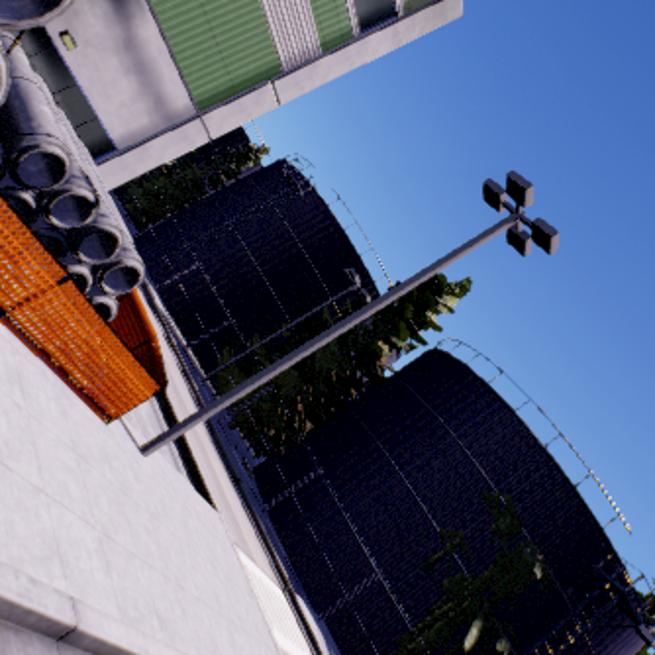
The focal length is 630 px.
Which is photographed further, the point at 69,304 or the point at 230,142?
the point at 230,142

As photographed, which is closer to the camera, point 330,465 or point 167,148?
point 167,148

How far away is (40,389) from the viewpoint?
9.64 metres

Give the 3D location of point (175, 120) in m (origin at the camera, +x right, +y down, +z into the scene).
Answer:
(-4.58, -6.31, 18.57)

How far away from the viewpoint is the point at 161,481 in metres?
13.9

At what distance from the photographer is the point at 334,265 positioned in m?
41.9

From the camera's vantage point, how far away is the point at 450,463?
101 feet

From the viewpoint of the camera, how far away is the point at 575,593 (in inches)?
1154

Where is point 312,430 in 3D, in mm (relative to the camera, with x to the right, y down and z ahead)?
(-682, 5438, 37361)

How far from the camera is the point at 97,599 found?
7.92 meters

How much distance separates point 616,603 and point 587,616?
145cm

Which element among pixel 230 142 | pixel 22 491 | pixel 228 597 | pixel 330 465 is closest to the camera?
pixel 22 491

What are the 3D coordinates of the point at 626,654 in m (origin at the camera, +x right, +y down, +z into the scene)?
(14.19, 14.94, 31.85)

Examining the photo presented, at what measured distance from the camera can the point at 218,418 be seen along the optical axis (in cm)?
3413

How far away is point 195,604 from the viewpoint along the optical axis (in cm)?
1158

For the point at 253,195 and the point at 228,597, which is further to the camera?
the point at 253,195

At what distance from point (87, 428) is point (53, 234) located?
411 centimetres

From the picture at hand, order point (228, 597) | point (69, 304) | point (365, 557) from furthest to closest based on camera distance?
point (365, 557) → point (228, 597) → point (69, 304)

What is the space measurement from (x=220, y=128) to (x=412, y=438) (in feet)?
61.6

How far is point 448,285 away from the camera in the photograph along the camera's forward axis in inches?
1543

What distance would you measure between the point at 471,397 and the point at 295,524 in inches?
404

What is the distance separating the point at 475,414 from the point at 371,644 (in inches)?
428

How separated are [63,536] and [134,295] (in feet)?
29.7
